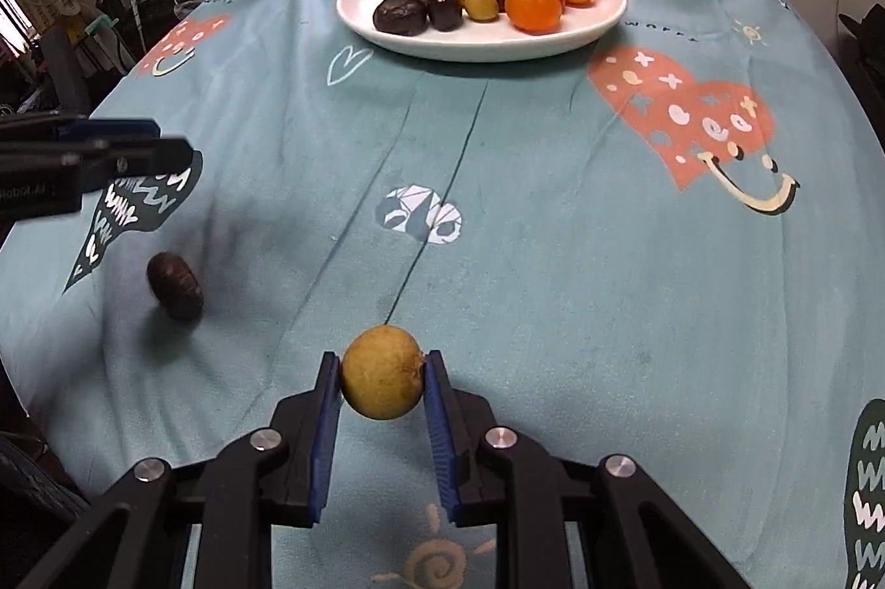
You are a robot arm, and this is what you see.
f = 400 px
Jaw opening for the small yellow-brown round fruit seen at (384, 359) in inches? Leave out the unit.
0.9

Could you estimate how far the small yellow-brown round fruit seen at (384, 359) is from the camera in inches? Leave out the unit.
4.3

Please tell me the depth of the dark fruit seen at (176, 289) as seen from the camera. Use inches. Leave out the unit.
7.7

